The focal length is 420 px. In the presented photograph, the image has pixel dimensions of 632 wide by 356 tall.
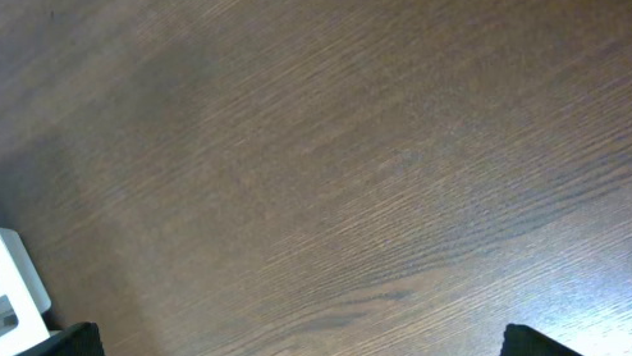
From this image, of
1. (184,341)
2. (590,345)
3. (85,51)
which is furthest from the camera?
(85,51)

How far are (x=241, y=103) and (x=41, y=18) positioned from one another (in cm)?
21.2

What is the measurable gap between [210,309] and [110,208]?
0.125 metres

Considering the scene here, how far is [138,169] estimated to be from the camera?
353 millimetres

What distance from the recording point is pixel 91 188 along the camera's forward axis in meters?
0.358

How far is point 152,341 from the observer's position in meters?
0.344

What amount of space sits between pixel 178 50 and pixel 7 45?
174 millimetres

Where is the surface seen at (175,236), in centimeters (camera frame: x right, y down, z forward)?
(-11.9, 5.0, 34.6)

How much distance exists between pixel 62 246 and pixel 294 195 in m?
0.218

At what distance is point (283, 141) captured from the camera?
0.338 m

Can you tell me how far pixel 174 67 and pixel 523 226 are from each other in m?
0.307

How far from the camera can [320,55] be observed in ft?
1.107

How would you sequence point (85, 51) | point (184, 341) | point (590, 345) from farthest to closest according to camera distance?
point (85, 51) → point (184, 341) → point (590, 345)

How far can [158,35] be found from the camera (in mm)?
357

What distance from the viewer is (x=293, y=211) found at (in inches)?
13.14

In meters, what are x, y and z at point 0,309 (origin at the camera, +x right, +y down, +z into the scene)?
(-0.289, 0.120, 0.360)

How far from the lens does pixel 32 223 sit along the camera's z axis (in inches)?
14.36

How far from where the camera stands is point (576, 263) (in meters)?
0.304

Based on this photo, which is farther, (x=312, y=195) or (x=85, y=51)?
(x=85, y=51)

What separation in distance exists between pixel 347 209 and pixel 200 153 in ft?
0.432

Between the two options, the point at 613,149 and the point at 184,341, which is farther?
the point at 184,341

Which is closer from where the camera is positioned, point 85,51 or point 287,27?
point 287,27

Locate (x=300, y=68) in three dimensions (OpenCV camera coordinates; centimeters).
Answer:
(-1.3, -8.8, 33.9)
